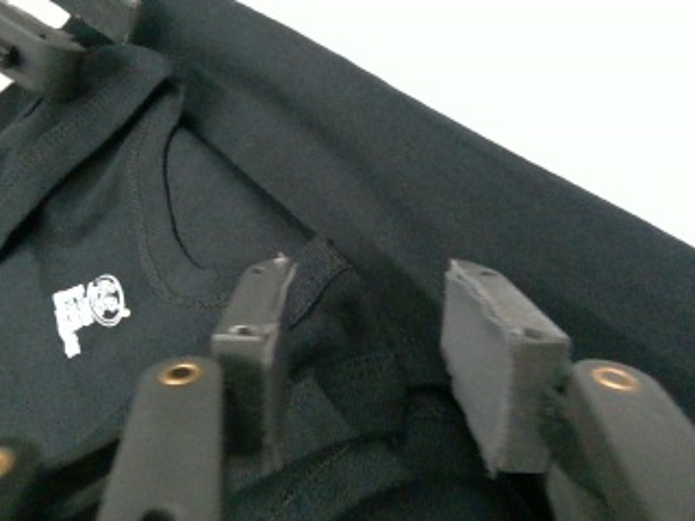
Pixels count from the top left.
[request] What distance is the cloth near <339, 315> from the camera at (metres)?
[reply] 0.125 metres from the camera.
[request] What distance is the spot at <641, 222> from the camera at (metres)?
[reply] 0.129 metres from the camera.
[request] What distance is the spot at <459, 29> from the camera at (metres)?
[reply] 0.188 metres from the camera.
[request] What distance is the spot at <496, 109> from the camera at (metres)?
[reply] 0.168 metres from the camera.
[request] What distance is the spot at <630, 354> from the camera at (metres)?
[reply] 0.114 metres from the camera.
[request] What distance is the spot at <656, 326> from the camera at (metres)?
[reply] 0.120 metres from the camera.
